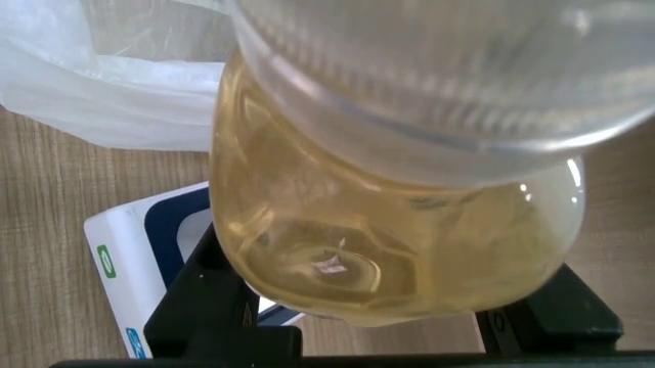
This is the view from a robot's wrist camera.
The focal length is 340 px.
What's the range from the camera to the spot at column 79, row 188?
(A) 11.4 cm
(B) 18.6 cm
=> B
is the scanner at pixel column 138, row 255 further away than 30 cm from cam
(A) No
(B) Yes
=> A
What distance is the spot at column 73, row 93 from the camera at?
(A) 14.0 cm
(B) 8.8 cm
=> A
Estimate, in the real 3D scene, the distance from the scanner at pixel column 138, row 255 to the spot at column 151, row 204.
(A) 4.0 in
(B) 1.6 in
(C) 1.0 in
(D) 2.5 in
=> C
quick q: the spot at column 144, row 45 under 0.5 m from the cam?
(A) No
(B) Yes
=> B
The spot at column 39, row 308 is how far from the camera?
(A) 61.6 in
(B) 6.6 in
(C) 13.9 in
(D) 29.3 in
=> B
